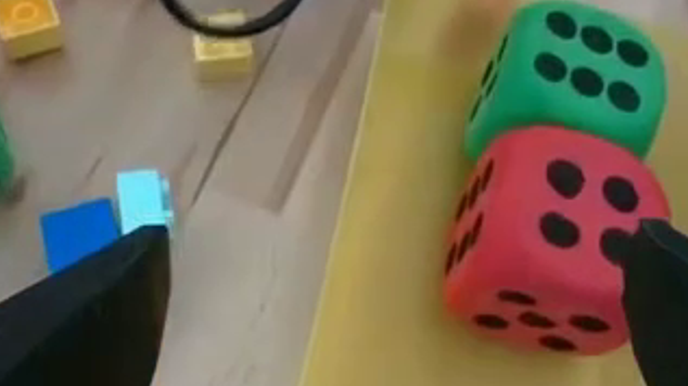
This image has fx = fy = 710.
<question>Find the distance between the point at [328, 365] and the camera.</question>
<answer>342 millimetres.</answer>
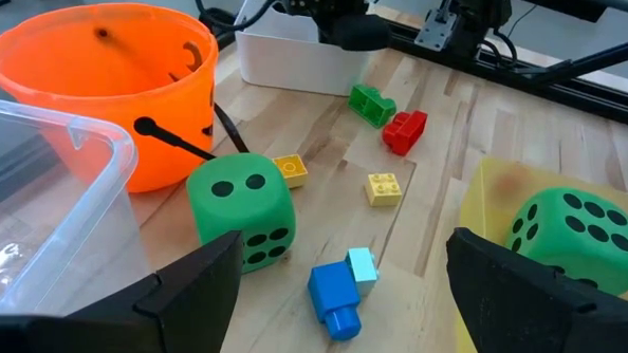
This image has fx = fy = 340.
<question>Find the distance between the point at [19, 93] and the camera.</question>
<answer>247 millimetres.</answer>
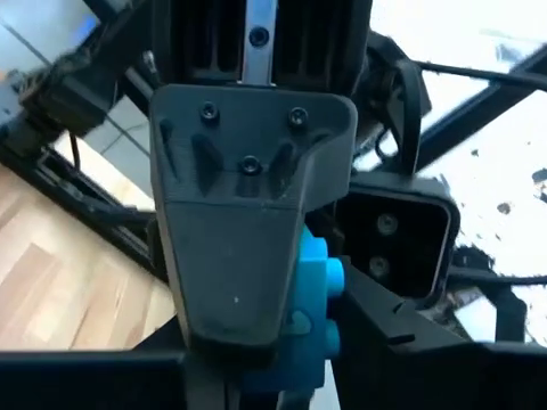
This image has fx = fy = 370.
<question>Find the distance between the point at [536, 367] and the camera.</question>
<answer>37 millimetres.</answer>
